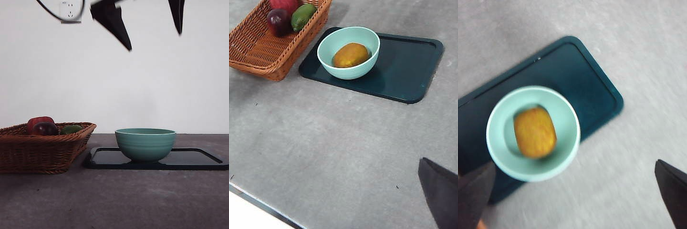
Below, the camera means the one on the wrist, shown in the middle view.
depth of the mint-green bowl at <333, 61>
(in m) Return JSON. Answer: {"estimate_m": 0.521}
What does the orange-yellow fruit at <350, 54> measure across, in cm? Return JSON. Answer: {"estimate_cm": 7.1}
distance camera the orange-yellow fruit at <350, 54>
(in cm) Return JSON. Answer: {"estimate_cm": 49.4}
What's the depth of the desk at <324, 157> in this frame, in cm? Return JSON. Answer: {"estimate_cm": 42.9}
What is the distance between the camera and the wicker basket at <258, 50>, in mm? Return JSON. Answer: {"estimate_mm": 636}
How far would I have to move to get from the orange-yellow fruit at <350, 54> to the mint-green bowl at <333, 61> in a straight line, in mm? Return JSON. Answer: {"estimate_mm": 42}
